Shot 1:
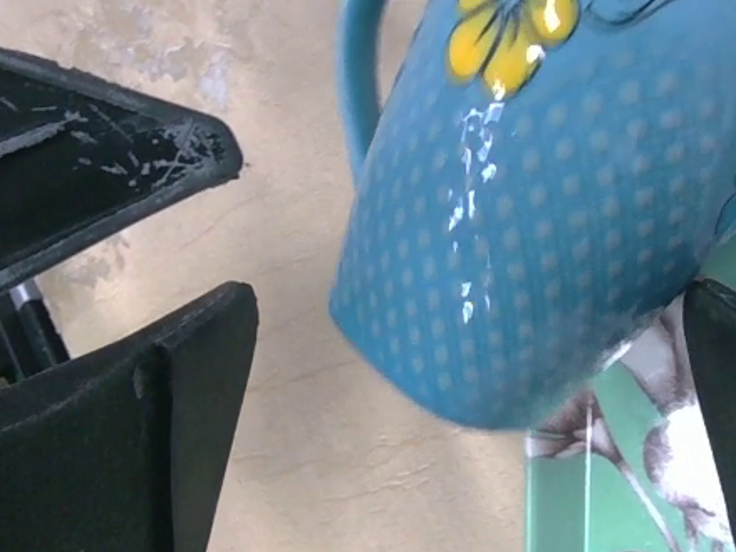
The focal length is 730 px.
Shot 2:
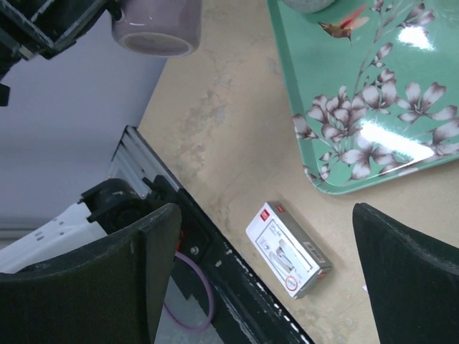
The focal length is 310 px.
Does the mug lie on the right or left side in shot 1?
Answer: right
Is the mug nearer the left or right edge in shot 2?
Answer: left
